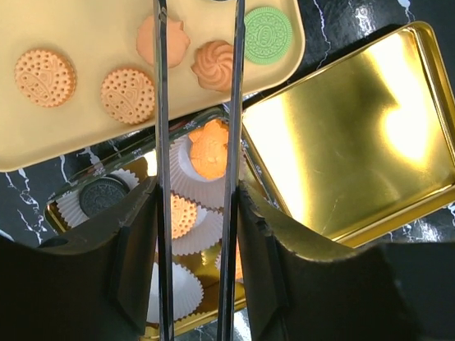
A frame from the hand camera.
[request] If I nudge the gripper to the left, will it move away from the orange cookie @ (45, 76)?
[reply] No.
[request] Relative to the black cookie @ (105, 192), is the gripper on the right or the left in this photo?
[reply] right
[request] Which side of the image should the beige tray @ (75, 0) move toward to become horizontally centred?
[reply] right
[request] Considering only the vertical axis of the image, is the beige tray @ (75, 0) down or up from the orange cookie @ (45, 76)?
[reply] up
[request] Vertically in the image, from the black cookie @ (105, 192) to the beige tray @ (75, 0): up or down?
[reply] up
